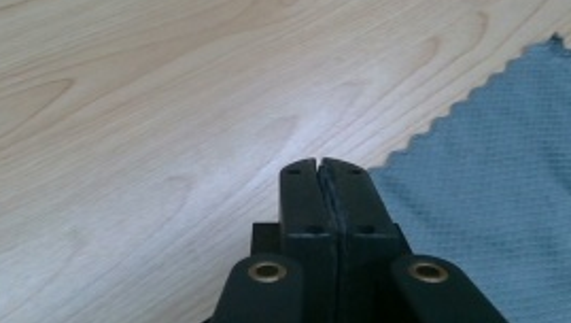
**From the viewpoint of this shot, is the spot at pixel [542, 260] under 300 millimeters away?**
yes

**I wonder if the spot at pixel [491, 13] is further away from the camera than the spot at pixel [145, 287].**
yes

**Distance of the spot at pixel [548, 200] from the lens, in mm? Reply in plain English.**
Relative to the camera, the spot at pixel [548, 200] sits at a depth of 189 millimeters.

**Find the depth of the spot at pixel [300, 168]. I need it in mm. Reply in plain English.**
Seen from the camera, the spot at pixel [300, 168] lies at a depth of 127 millimeters.

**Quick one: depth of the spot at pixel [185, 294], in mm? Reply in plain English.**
Seen from the camera, the spot at pixel [185, 294] lies at a depth of 155 millimeters.

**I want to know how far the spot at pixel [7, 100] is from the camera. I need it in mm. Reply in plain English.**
Measured from the camera, the spot at pixel [7, 100] is 178 millimeters away.

